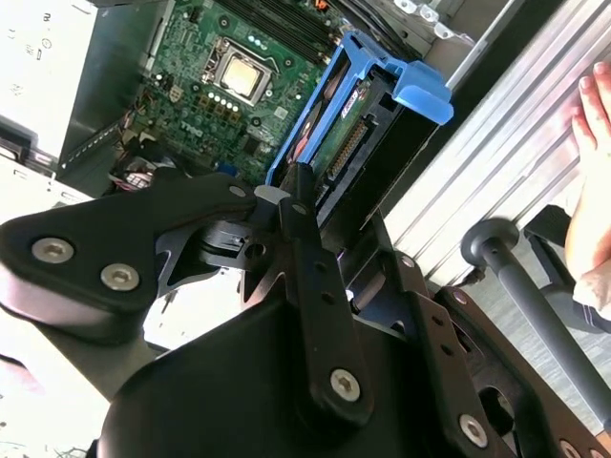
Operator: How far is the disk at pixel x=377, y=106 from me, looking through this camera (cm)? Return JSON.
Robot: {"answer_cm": 12}
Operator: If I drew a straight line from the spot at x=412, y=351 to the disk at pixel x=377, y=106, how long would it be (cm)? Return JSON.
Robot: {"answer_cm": 8}
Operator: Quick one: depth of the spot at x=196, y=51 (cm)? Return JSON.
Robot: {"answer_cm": 39}
